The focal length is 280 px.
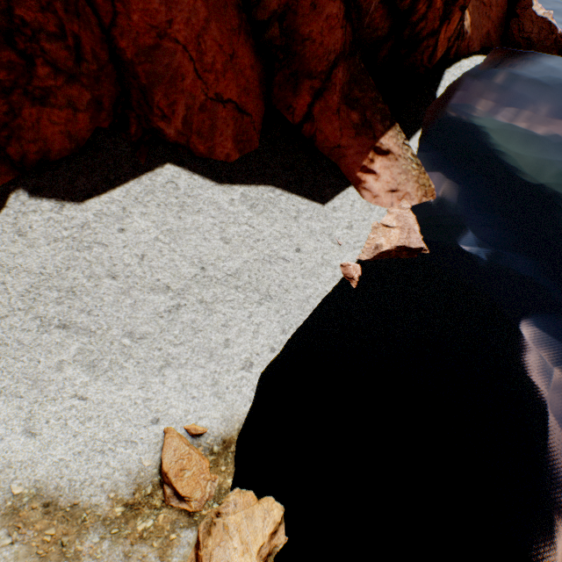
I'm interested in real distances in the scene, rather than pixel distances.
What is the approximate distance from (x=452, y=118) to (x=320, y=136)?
9.60m

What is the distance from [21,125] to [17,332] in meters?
4.89

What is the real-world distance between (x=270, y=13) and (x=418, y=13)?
9.45m

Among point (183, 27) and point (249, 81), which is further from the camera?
point (249, 81)

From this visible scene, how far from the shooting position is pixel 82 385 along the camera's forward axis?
617 centimetres

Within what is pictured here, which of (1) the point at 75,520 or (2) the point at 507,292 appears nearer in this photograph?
(1) the point at 75,520

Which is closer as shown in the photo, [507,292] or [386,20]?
[507,292]

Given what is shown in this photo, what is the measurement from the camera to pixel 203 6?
806cm

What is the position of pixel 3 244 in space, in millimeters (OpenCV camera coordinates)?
(-6626, -869, 6699)

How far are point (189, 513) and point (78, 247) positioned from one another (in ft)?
21.6

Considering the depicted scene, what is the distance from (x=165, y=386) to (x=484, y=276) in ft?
35.1

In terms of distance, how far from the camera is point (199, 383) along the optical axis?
271 inches

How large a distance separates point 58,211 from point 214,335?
16.6 feet

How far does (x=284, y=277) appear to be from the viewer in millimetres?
8672

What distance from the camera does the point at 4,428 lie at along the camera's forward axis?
18.2 ft

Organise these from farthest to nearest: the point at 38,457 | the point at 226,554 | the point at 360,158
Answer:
the point at 360,158 > the point at 38,457 > the point at 226,554

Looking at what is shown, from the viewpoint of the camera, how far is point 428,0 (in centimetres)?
1366

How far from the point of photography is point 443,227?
10.9 m

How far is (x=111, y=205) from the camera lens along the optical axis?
7473 millimetres

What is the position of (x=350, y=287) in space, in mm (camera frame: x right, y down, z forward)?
(2271, 214, 9141)

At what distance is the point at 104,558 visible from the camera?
5.12m

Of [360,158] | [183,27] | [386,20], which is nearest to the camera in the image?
[183,27]

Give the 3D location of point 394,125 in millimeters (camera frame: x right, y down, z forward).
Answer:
(4638, -6357, 11461)
